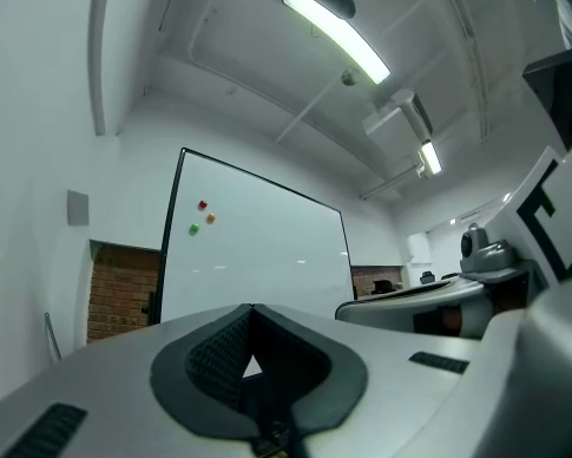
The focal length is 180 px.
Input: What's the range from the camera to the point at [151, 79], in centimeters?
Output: 113 cm
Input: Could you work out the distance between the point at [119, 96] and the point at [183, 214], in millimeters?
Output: 1220 mm
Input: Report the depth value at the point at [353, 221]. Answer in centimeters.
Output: 301 cm
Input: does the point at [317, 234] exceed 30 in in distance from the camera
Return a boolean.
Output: true
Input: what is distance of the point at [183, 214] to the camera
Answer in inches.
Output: 22 in
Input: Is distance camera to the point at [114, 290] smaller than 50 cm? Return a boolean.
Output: false
